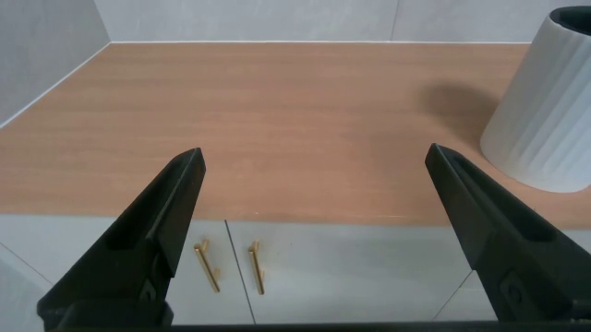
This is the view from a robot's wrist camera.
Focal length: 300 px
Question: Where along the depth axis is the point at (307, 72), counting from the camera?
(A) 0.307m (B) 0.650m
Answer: B

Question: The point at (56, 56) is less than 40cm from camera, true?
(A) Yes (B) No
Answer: B

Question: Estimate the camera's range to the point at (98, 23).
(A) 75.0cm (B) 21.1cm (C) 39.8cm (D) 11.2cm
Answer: A

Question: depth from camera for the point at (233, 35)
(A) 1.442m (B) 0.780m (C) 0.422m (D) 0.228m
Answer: B

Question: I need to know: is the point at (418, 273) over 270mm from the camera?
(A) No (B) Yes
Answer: B

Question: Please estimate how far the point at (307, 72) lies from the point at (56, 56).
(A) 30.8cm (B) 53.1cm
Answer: B

